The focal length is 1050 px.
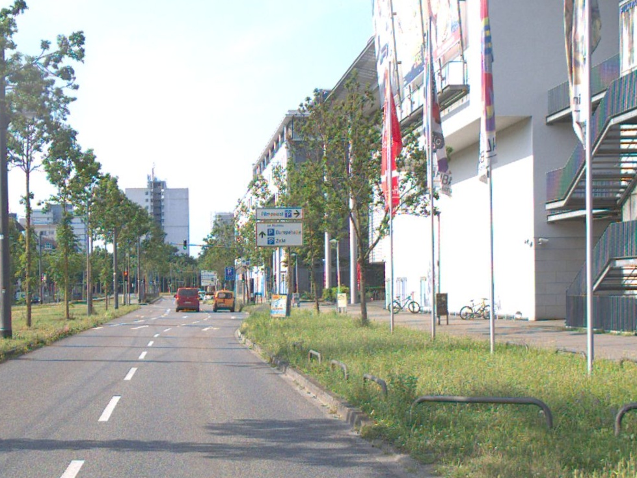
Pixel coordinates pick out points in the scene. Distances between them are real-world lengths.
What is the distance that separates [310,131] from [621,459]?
2785 cm

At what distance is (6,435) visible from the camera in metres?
10.9

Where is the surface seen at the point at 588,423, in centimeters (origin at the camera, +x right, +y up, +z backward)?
(279, -184, -1120)

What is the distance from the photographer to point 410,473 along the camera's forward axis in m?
9.28

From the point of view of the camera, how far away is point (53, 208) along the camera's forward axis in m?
48.6

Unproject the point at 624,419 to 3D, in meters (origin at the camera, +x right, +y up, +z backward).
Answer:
(3.09, -1.76, -10.98)

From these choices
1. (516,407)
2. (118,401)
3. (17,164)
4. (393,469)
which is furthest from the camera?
(17,164)

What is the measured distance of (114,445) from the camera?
10467 mm

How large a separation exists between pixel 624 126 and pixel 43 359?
1915 centimetres

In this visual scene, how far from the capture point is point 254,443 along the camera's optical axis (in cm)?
1097

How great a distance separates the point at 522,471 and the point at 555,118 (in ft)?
126

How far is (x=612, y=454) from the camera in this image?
9030 mm

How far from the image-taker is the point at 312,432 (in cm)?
1197

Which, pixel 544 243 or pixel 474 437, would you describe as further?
pixel 544 243

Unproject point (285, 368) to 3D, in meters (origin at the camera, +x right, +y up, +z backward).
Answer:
(-0.65, -2.44, -20.80)

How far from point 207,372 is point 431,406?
8.52 m

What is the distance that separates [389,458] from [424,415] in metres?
1.39

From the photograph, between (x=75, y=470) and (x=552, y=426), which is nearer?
(x=75, y=470)

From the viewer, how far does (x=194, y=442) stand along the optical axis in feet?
35.5

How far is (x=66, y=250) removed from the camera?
48747 millimetres

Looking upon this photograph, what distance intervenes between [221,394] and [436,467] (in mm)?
7292

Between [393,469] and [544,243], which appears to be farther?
[544,243]

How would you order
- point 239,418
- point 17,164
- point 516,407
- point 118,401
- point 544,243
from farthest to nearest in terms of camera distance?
point 544,243 > point 17,164 > point 118,401 > point 239,418 > point 516,407
